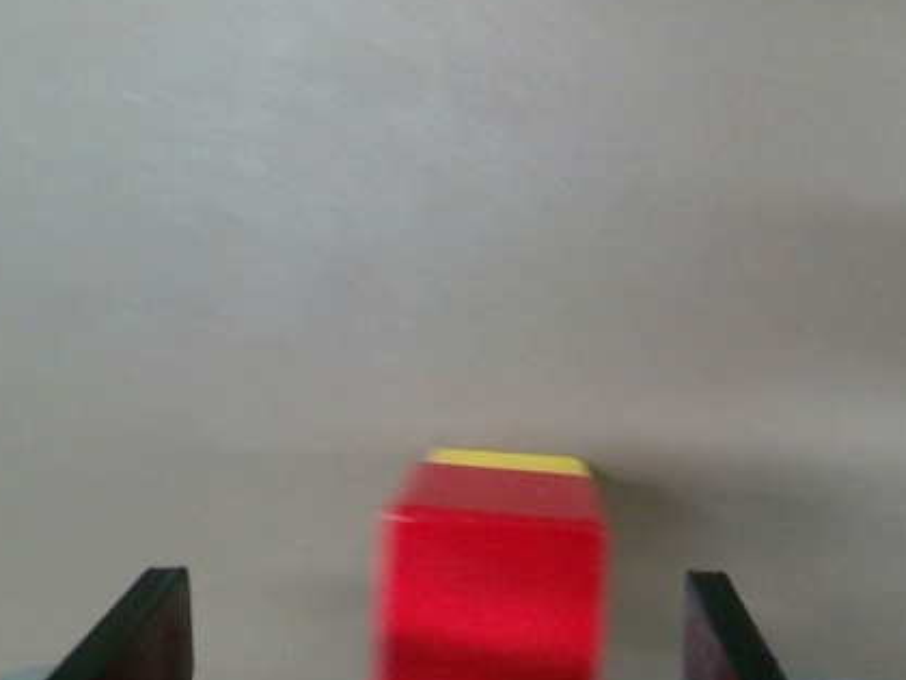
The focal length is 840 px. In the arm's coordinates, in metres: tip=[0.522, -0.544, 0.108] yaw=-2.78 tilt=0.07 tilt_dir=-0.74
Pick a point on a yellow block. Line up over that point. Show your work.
Yellow block: at (477, 458)
Spot straight below the gripper: (450, 543)
Error right in the picture ≈ 0.002 m
Error up in the picture ≈ 0.000 m
Picture right, in the arm's axes = (cos(yaw), sin(yaw)) = (cos(-2.78), sin(-2.78)) = (-0.935, -0.354)
Picture up, in the arm's axes = (-sin(yaw), cos(yaw)) = (0.354, -0.935)
Move = error right * picture right + error up * picture up = 0.002 * (-0.935, -0.354) + 0.000 * (0.354, -0.935) = (-0.002, -0.001) m
Goal = tip + move = (0.522, -0.544) + (-0.002, -0.001) = (0.520, -0.545) m
Distance to move = sqrt((-0.002)^2 + (-0.001)^2) = 0.002 m
Lined up already (within 0.02 m)? 0.002 < 0.02, so yes
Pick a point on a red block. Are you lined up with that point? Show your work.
Red block: at (492, 553)
Spot straight below the gripper: (450, 543)
Error right in the picture ≈ 0.010 m
Error up in the picture ≈ -0.003 m
Picture right, in the arm's axes = (cos(yaw), sin(yaw)) = (cos(-2.78), sin(-2.78)) = (-0.935, -0.354)
Picture up, in the arm's axes = (-sin(yaw), cos(yaw)) = (0.354, -0.935)
Move = error right * picture right + error up * picture up = 0.010 * (-0.935, -0.354) + (-0.003) * (0.354, -0.935) = (-0.010, -0.001) m
Goal = tip + move = (0.522, -0.544) + (-0.010, -0.001) = (0.512, -0.545) m
Distance to move = sqrt((-0.010)^2 + (-0.001)^2) = 0.010 m
Lined up (within 0.02 m)? 0.010 < 0.02, so yes
